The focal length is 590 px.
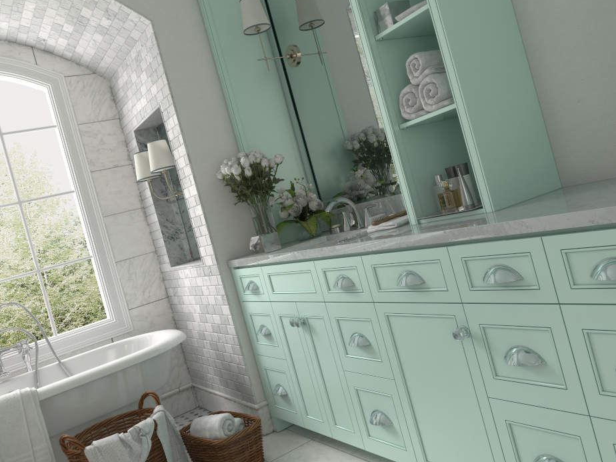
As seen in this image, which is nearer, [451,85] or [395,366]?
[451,85]

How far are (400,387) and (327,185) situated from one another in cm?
171

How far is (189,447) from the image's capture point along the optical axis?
3.52 m

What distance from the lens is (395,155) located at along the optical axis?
265 cm

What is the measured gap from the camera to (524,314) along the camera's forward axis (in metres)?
1.90

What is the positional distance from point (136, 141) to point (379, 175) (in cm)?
208

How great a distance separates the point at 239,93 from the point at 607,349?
9.45 feet

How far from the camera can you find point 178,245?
4.63 meters

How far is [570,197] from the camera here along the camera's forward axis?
205 cm

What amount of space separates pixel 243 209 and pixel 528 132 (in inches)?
80.2

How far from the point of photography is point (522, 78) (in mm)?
2424

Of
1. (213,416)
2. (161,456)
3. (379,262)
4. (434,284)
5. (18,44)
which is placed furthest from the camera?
(18,44)

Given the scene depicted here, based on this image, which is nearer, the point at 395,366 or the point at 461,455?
the point at 461,455

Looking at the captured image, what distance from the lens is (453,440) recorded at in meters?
2.38

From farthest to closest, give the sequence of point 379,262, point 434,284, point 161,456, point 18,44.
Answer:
1. point 18,44
2. point 161,456
3. point 379,262
4. point 434,284

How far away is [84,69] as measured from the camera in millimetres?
4671

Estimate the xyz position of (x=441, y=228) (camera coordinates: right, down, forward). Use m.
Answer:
(0.50, -0.01, 2.20)

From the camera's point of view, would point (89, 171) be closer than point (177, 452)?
No

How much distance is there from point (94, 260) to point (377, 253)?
2821 mm

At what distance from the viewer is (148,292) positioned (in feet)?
15.6

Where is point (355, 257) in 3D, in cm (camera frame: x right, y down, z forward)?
(21, 11, 261)

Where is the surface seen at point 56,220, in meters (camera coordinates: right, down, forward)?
(-3.90, -0.17, 9.23)

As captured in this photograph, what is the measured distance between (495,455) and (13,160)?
8748 millimetres
